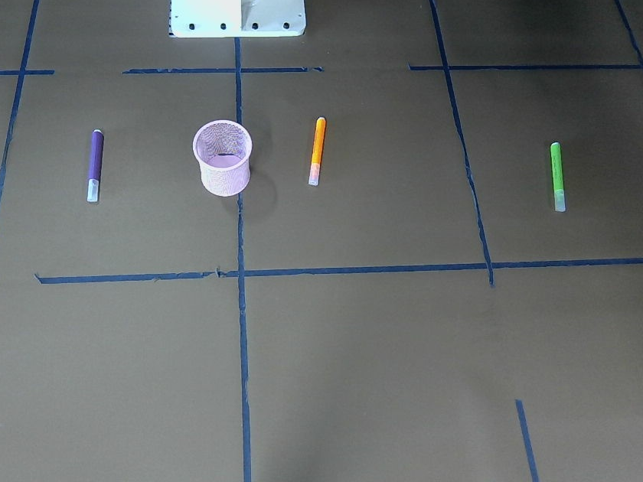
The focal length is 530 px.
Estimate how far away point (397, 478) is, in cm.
72.7
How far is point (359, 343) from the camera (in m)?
0.800
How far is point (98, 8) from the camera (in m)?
1.050
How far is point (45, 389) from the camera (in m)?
0.755
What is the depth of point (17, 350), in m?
0.777
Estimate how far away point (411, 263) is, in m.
0.851
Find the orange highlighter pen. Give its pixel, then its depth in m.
(320, 127), 0.948 m
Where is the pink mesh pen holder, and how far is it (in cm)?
(222, 148), 91.1 cm
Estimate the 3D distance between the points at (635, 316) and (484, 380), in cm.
28.1
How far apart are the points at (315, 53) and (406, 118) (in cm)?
21.7
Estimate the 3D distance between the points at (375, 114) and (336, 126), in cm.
7.8
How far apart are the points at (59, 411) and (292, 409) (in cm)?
33.0
